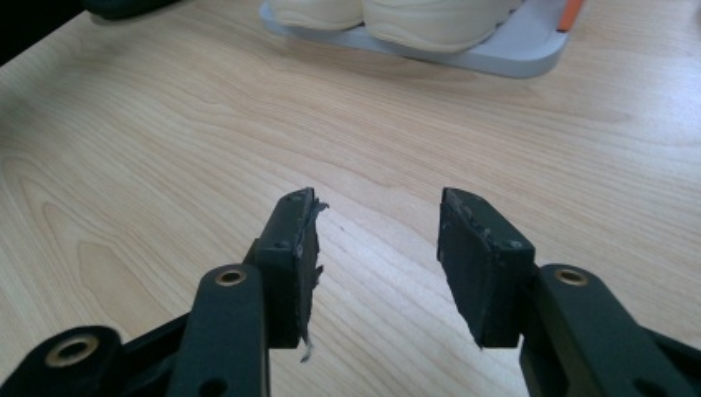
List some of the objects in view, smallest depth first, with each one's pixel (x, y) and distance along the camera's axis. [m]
black object: [577, 338]; 0.066 m
black object: [238, 313]; 0.074 m
light gray tray: [529, 43]; 0.213 m

